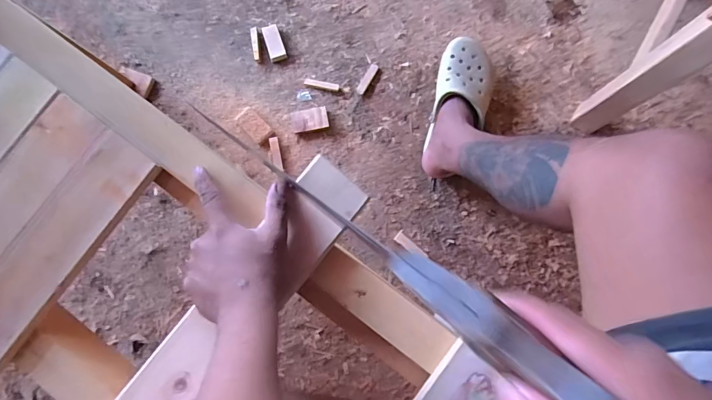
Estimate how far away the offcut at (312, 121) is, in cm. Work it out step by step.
Edges: (290, 123), (327, 116)
True span: about 8.0 cm
Span in the image = sqrt((327 - 290)^2 + (123 - 116)^2) = 38 px
Focal length: about 420 px
Distance from the camera = focal length * true span / span in the image = 420 * 8.0 / 38 = 88.4 cm
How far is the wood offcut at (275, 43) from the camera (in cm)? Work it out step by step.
Edges: (268, 25), (280, 61)
True span: about 8.2 cm
Span in the image = sqrt((280 - 268)^2 + (61 - 25)^2) = 38 px
Distance from the camera = focal length * true span / span in the image = 420 * 8.2 / 38 = 90.6 cm
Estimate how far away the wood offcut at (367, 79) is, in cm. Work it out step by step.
Edges: (376, 64), (357, 94)
True span: about 7.6 cm
Span in the image = sqrt((376 - 357)^2 + (94 - 64)^2) = 36 px
Distance from the camera = focal length * true span / span in the image = 420 * 7.6 / 36 = 88.7 cm
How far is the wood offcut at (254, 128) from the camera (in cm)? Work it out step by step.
Edges: (240, 112), (267, 139)
True span: about 8.3 cm
Span in the image = sqrt((267 - 240)^2 + (139 - 112)^2) = 38 px
Distance from the camera = focal length * true span / span in the image = 420 * 8.3 / 38 = 91.7 cm
